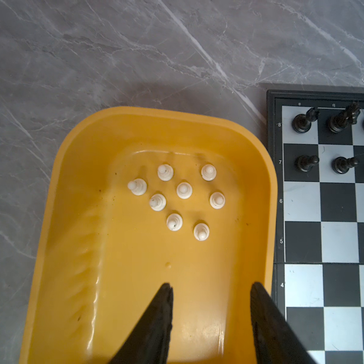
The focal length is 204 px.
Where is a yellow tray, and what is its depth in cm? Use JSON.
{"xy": [79, 220], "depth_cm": 17.3}
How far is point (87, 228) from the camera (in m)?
0.185
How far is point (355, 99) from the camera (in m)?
0.209
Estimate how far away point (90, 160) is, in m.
0.174
